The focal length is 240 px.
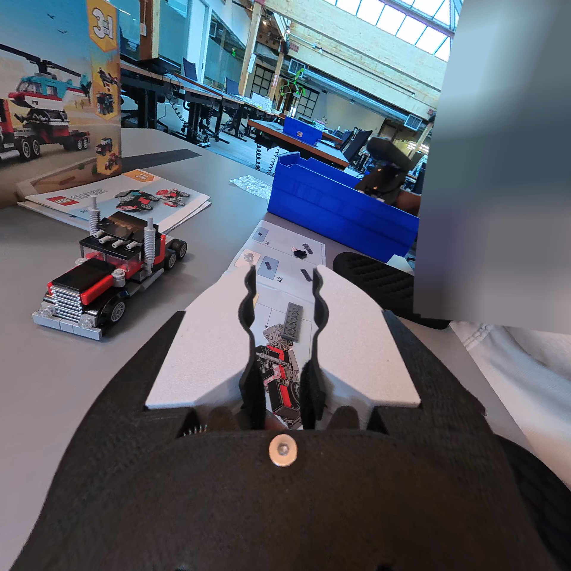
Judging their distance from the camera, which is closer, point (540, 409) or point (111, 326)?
point (111, 326)

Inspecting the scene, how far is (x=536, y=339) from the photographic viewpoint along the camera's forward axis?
0.241 metres

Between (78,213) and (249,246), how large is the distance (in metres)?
0.193

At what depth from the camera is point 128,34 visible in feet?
11.841

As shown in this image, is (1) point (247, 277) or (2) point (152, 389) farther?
(1) point (247, 277)

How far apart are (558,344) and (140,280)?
383 mm

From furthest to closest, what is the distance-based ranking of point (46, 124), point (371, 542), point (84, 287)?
1. point (46, 124)
2. point (84, 287)
3. point (371, 542)

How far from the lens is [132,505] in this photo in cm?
4.2

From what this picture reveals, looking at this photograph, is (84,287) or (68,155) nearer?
(84,287)

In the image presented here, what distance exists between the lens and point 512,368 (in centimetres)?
27.3

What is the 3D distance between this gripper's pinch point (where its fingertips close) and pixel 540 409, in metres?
0.304

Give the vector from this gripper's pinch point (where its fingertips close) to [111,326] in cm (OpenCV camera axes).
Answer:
(-12.3, 3.8, 2.6)

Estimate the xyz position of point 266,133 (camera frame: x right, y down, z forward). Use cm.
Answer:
(-14.0, -109.6, 172.3)

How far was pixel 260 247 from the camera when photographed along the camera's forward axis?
0.349 meters

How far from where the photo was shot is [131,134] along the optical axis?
1.898ft

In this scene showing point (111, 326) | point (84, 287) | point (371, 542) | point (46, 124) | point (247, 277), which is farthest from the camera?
point (46, 124)

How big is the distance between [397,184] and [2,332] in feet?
1.791

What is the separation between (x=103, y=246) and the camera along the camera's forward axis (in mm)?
166

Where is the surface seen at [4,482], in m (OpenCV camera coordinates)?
(-0.118, 0.083, 0.101)

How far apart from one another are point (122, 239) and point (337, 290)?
0.521 ft

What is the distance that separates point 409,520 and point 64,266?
0.267 m

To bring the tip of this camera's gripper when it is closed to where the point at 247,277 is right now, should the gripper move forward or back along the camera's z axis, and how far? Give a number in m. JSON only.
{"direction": "back", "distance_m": 0.031}

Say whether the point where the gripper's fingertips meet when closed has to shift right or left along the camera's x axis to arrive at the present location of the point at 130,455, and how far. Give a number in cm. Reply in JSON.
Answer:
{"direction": "left", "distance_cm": 3.3}

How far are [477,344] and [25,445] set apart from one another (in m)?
0.431

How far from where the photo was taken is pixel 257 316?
232mm

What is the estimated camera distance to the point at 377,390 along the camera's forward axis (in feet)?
0.212

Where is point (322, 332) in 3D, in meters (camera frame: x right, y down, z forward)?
(0.013, 0.016, 0.083)
